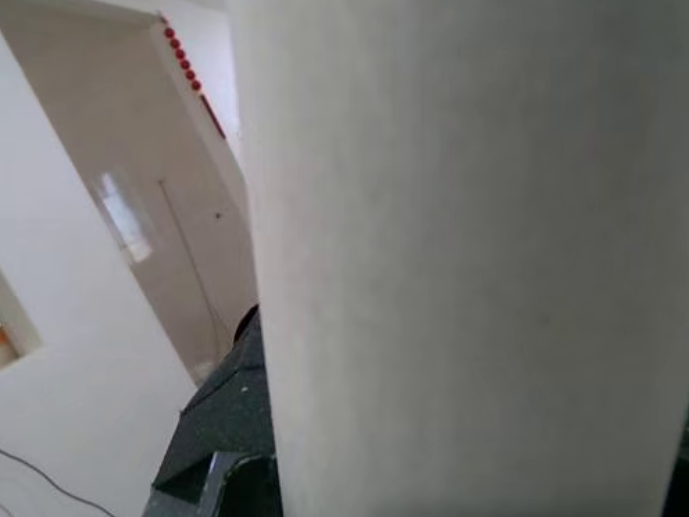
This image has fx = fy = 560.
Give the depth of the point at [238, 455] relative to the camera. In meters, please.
0.062m.

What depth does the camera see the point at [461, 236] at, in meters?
0.046m.

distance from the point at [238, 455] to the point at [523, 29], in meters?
0.051m.

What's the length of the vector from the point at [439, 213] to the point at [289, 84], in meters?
0.017m.

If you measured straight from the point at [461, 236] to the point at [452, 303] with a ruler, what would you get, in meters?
0.006m.

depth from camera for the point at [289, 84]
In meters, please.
0.048m.

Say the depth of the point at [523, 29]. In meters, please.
0.039m.

